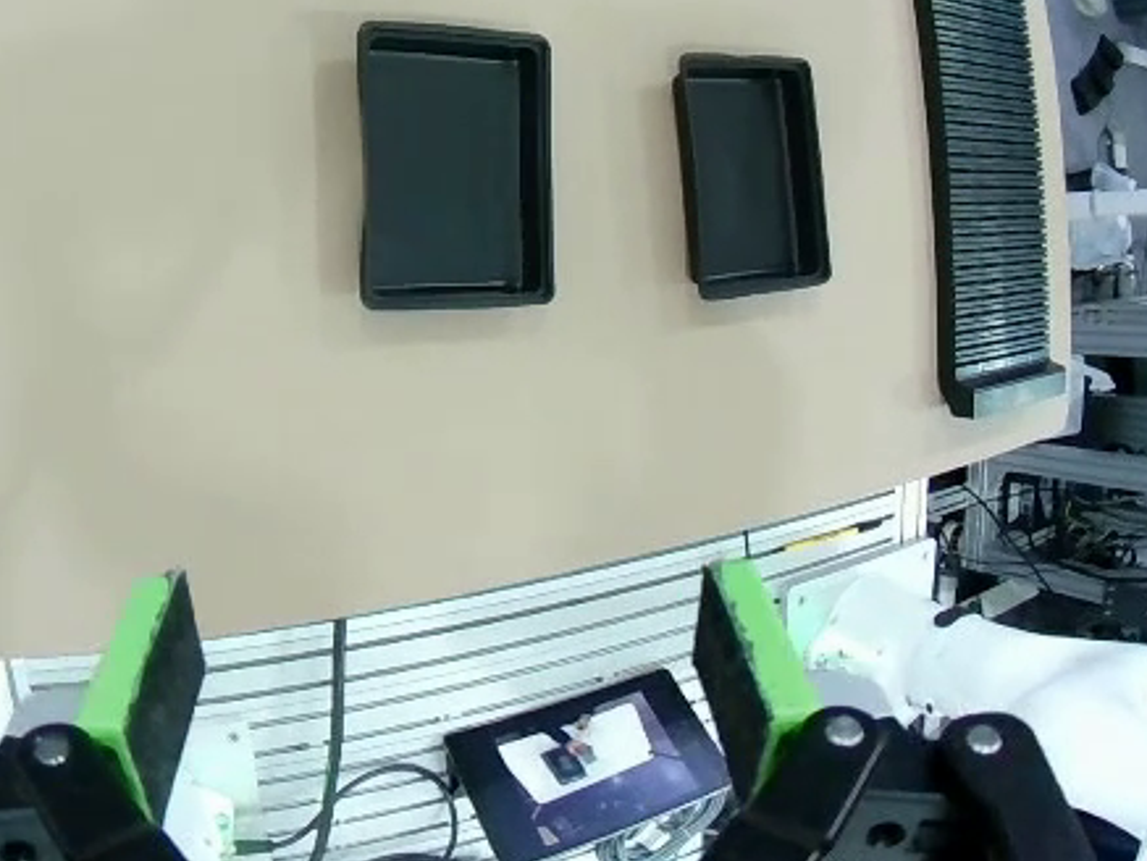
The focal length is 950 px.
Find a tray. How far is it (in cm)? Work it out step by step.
Location: (455, 101)
Opposite edges: (453, 26), (457, 307)
Span in pixels = √((457 − 453)² + (307 − 26)²) = 281 px
True span ≈ 19.1 cm
Depth = focal length × true span / span in pixels = 950 × 19.1 / 281 = 64.6 cm
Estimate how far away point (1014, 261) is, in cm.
86.6
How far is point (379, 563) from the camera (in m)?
0.646
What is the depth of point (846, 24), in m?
0.796
